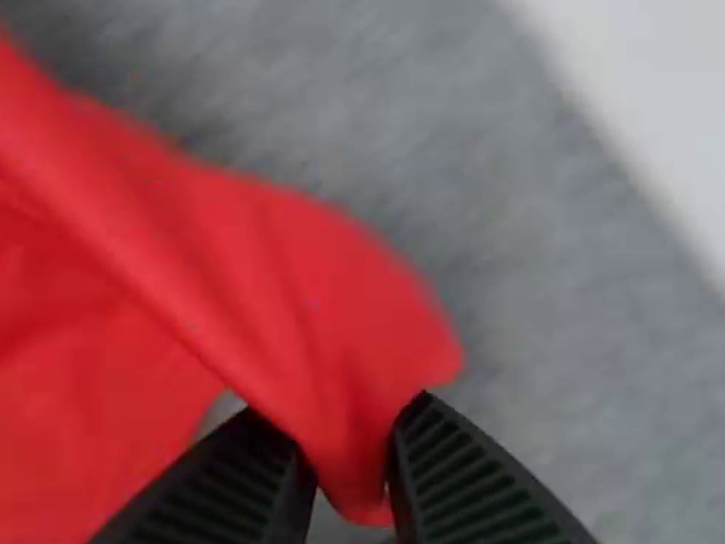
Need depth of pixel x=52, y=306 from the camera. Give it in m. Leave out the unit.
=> 0.209
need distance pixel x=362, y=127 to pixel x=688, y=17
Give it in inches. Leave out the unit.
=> 6.0
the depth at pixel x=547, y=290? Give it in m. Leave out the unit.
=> 0.339
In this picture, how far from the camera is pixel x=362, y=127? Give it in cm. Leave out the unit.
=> 28.5
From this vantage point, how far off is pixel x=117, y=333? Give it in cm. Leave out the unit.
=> 21.6
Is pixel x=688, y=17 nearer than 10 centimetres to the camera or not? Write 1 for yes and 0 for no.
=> 0
